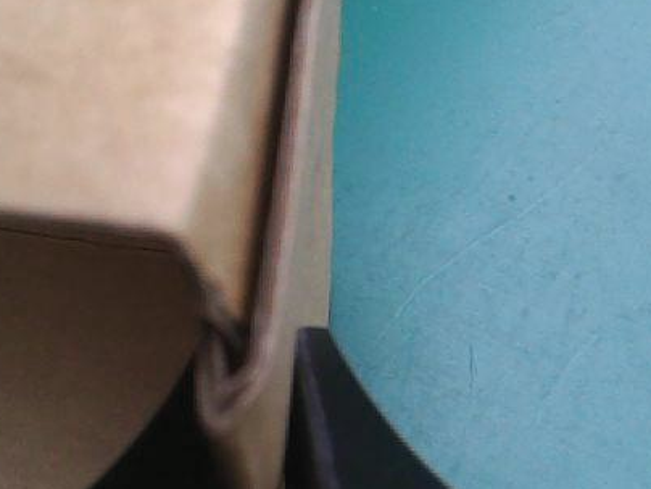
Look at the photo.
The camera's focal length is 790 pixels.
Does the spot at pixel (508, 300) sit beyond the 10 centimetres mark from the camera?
Yep
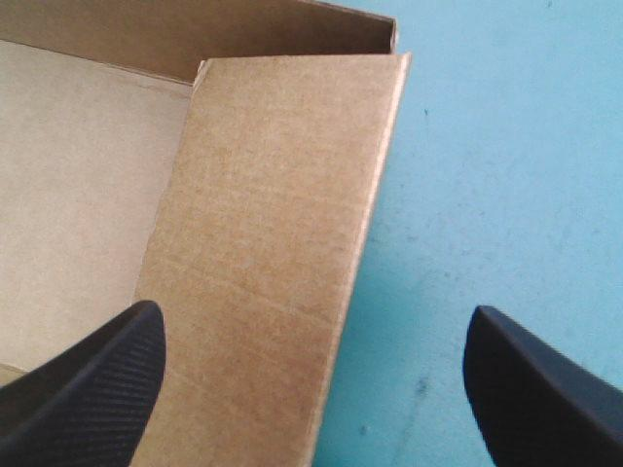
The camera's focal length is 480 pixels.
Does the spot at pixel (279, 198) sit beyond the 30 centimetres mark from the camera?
Nope
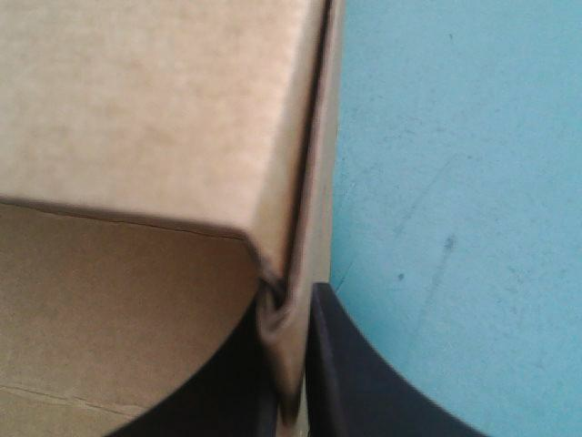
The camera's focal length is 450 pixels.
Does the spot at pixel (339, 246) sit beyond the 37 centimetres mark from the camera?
Nope
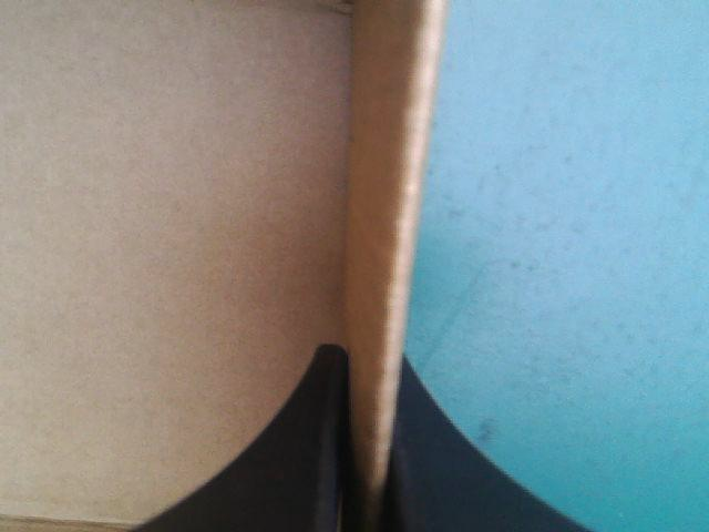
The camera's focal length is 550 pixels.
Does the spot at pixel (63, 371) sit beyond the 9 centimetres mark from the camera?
Yep
